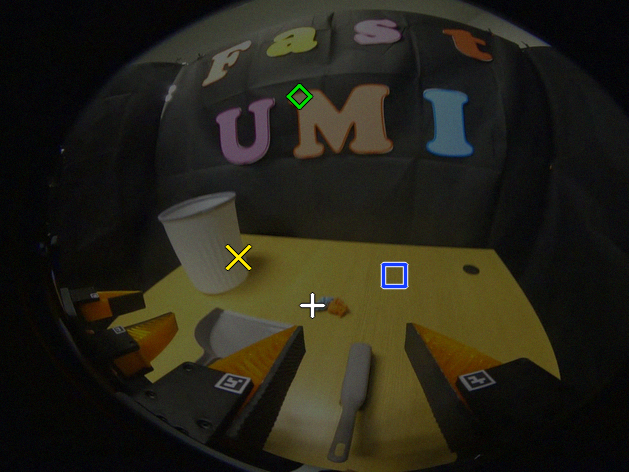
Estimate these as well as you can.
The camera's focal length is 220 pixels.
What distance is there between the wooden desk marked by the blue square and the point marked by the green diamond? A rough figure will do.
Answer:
61cm
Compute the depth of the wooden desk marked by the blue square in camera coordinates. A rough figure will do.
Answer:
47cm
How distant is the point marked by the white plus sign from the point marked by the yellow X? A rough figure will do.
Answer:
21cm
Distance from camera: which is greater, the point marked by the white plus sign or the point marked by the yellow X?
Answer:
The point marked by the yellow X
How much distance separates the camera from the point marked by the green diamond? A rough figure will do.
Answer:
50cm
